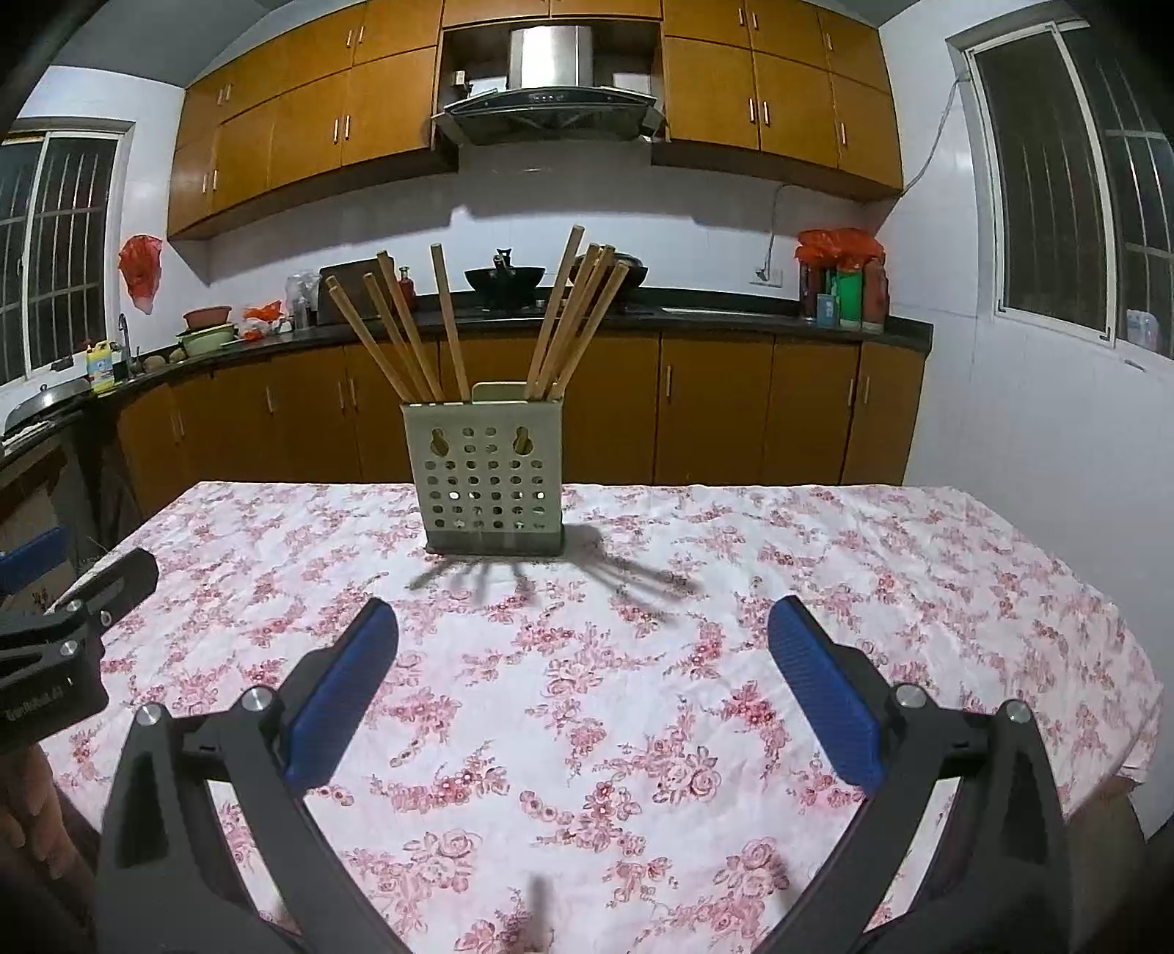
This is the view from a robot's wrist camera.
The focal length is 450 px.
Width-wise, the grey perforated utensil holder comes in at 0.13 m.
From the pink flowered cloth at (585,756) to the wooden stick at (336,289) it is 0.34 m.
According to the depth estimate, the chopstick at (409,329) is 0.29 m from the camera.
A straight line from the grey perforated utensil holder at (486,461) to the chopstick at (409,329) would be 0.13 m long.
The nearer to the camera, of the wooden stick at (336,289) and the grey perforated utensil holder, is the wooden stick.
